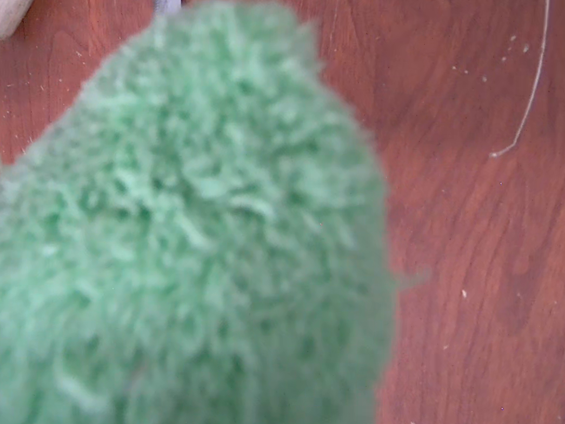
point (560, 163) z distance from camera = 0.184 m.
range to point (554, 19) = 0.170 m.
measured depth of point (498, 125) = 0.180 m.
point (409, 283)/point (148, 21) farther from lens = Point (409, 283).
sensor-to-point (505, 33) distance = 0.171 m.
